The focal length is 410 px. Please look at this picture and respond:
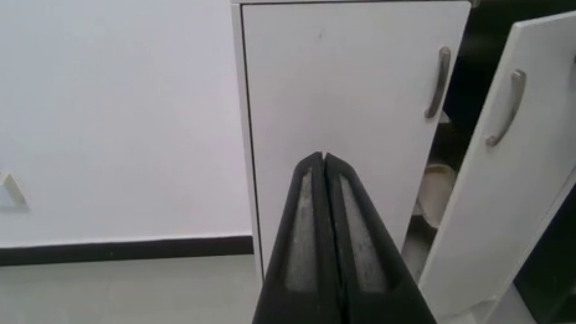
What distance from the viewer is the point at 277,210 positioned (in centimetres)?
52.9

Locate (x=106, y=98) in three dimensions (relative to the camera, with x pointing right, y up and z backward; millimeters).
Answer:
(-305, 105, -692)

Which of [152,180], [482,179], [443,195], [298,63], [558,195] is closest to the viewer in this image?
[298,63]

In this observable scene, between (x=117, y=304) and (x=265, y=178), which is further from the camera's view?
(x=117, y=304)

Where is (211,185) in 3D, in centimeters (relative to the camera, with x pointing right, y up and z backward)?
(-15.5, -4.9, -83.1)

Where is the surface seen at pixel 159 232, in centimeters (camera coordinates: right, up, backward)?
(-28.7, -15.9, -90.7)

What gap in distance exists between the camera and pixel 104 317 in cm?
84.5

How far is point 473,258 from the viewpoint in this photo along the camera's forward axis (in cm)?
60.7

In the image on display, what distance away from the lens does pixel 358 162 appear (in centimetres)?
48.9

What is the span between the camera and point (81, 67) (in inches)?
25.88

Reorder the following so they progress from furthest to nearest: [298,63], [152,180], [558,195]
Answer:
[152,180], [558,195], [298,63]

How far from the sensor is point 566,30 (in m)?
0.375

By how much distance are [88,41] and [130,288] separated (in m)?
0.534

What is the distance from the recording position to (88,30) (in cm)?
62.3

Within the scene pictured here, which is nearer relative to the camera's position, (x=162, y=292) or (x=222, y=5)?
(x=222, y=5)

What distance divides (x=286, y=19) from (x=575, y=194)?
61.6cm

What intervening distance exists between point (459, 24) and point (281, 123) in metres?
0.199

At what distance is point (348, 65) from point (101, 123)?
50.0 cm

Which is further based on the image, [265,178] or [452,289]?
[452,289]

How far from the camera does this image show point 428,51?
0.407 m

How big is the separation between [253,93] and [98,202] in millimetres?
576

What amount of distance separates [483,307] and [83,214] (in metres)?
0.834

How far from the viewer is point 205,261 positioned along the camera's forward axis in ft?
3.104
